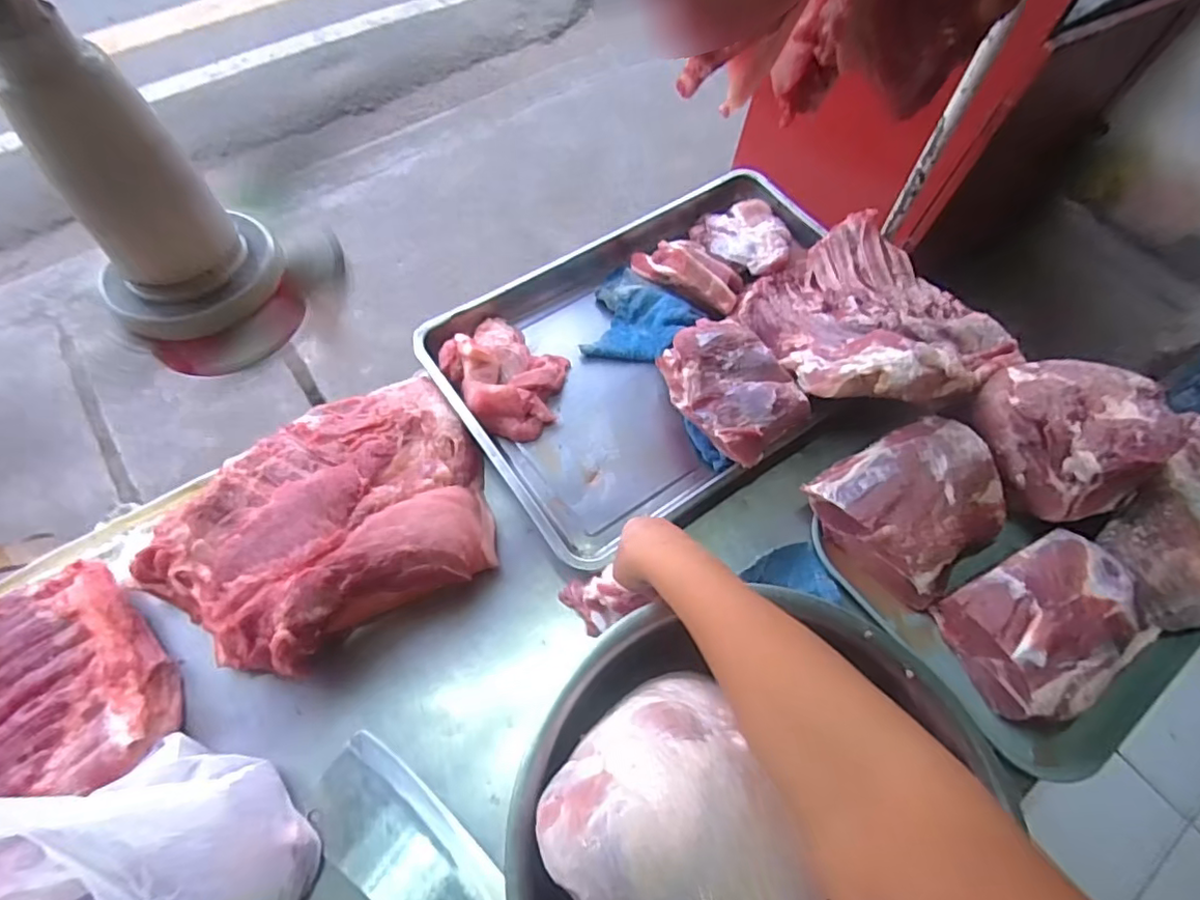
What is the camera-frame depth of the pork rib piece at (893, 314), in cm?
72.3
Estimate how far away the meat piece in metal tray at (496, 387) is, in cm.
75.6
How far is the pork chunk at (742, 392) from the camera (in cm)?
70.1
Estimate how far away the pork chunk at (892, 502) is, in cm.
65.7
